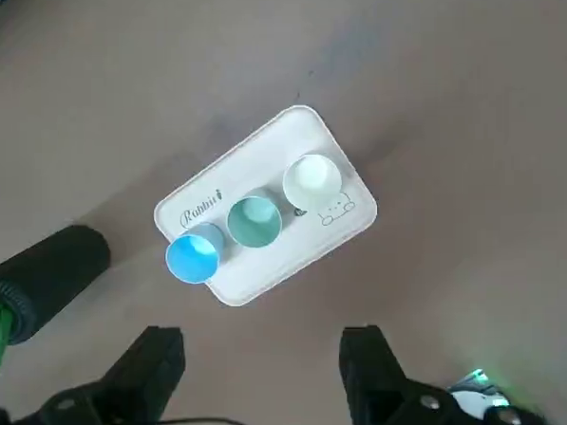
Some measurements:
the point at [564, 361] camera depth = 65.0cm
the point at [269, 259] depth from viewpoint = 61.0cm
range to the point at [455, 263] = 60.2cm
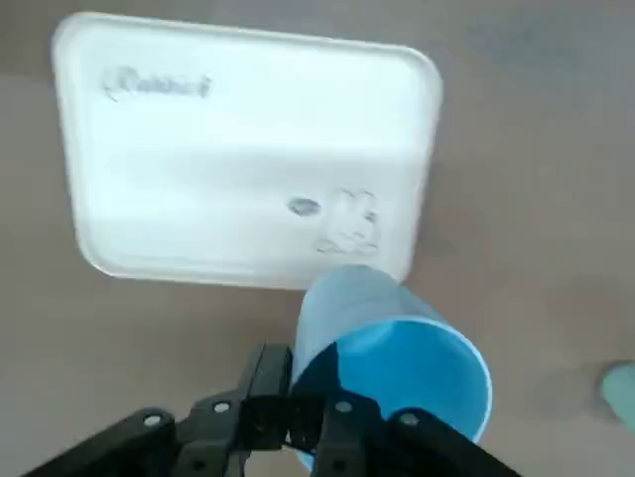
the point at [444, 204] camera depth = 36.1cm
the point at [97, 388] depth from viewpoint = 41.6cm
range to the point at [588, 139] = 34.5cm
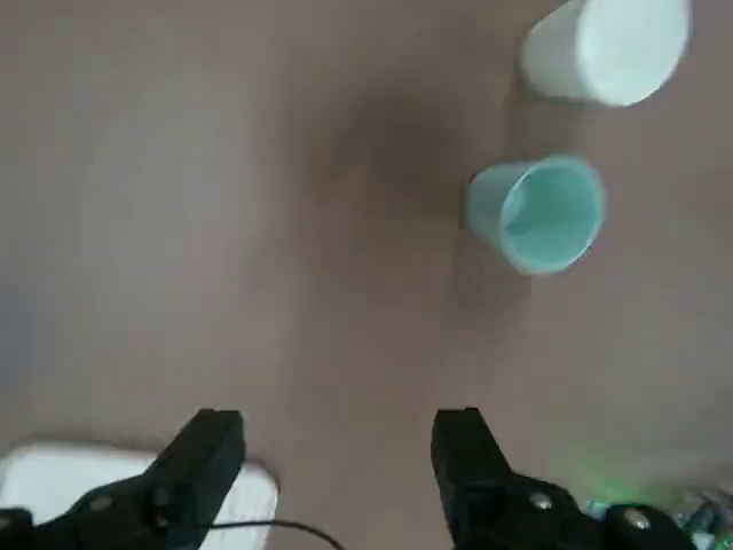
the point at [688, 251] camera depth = 43.8cm
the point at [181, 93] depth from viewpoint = 29.5cm
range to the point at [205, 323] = 34.6cm
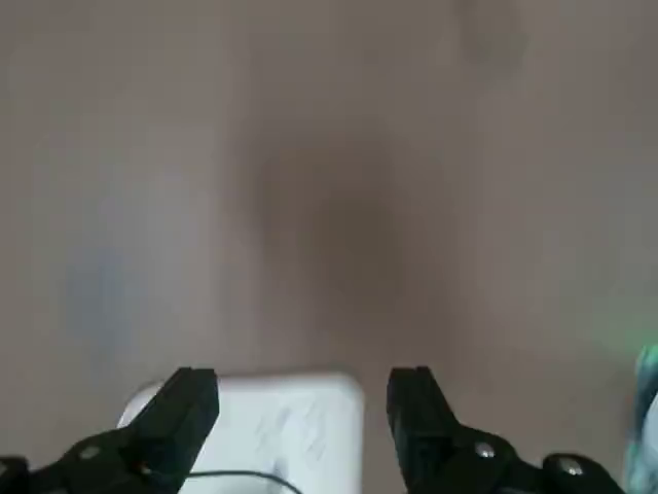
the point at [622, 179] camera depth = 44.2cm
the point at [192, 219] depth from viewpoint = 34.6cm
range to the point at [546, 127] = 41.3cm
